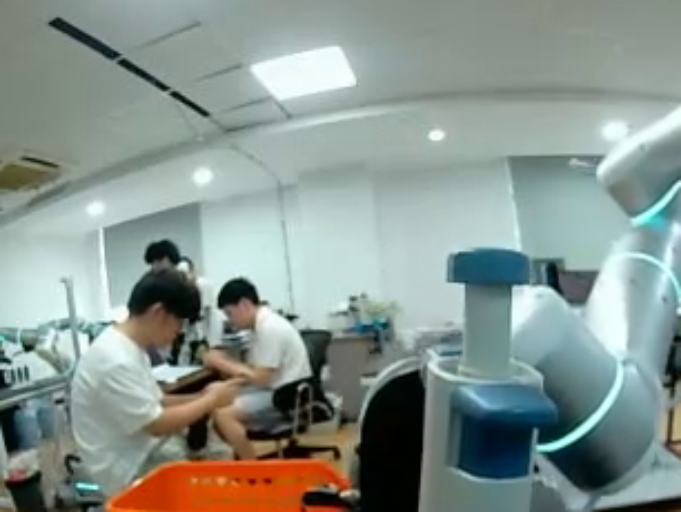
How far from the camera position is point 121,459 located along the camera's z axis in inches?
50.76

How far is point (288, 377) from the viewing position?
2.662m

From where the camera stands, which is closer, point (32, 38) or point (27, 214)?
point (32, 38)

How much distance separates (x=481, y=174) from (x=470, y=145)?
0.561 m

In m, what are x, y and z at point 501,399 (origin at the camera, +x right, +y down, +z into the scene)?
(0.030, 0.025, 0.080)

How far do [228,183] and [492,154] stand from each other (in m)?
2.966

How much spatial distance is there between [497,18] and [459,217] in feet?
9.584

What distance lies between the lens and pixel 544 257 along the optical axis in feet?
16.617

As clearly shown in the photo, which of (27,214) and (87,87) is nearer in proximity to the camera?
(87,87)

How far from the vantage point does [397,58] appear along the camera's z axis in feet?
10.012

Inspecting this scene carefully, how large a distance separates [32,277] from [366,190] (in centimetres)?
418.0

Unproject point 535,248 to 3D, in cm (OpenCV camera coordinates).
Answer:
(219.8, -17.1, 509.2)

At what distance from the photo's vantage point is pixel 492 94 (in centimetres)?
359.1

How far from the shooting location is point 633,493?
1.594 m

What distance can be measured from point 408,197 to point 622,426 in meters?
5.108

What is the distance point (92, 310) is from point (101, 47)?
15.401ft

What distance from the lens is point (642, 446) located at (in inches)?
11.36

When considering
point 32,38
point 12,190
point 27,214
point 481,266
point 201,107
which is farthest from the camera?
point 27,214

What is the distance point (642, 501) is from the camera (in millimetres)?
1506

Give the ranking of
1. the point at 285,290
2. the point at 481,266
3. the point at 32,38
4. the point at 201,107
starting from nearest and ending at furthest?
the point at 481,266
the point at 32,38
the point at 201,107
the point at 285,290

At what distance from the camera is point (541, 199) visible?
512.6cm

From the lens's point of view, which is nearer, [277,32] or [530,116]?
[277,32]

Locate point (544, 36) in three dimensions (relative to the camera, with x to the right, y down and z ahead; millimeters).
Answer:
(1286, -1518, 2673)
